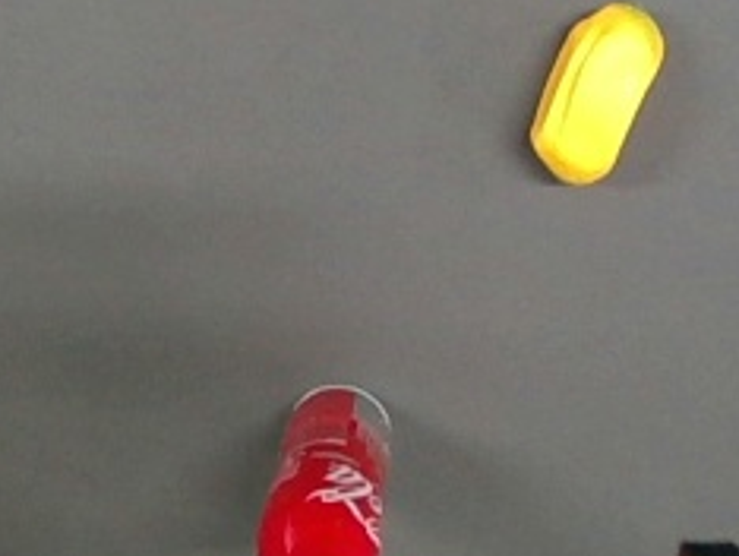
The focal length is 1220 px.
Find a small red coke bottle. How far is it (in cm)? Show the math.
Position in the image: (320, 525)
Edge pixels: (260, 526), (378, 550)
Apparent size = √((378 − 260)² + (550 − 526)²) = 120 px
True size ≈ 5.0 cm
Depth = focal length × true size ÷ apparent size = 1220 × 5.0 ÷ 120 = 50.8 cm
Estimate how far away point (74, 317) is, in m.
0.607
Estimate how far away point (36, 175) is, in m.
0.591
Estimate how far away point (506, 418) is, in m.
0.612
